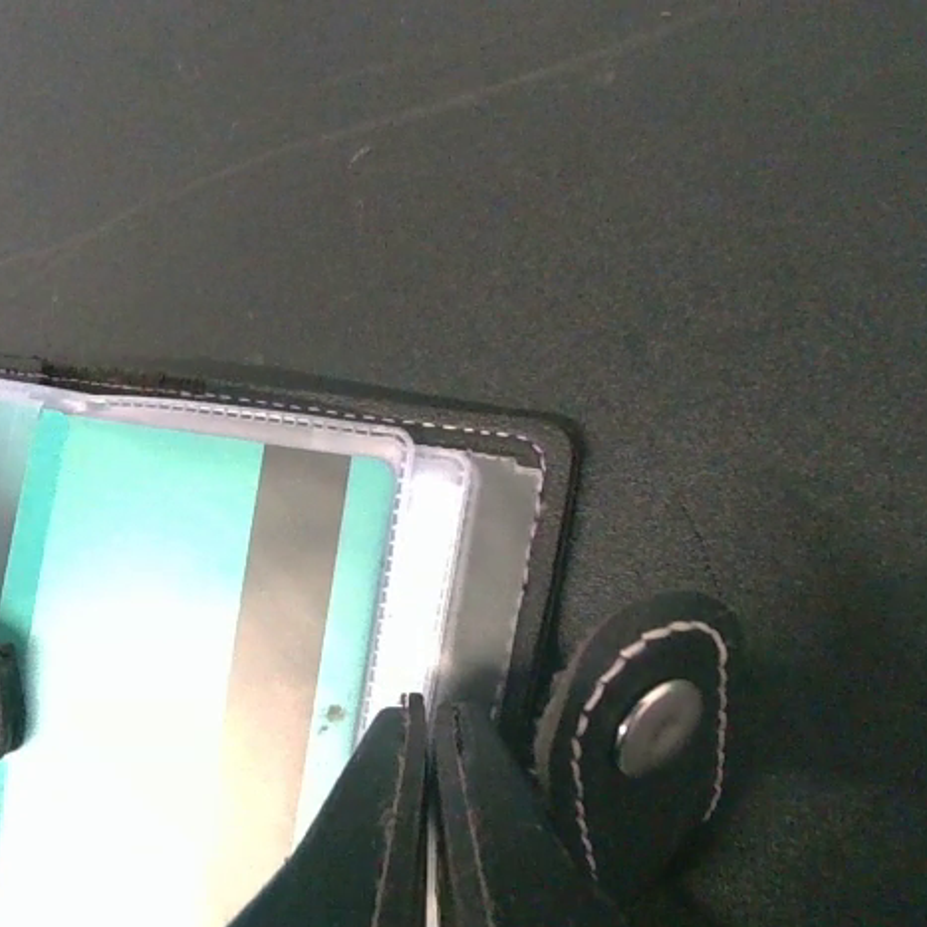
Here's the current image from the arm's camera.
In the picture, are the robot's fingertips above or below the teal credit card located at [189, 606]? below
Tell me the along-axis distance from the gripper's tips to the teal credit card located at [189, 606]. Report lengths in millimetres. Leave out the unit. 16
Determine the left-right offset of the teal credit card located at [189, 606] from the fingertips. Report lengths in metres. left by 0.033
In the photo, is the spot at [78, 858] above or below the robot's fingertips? below
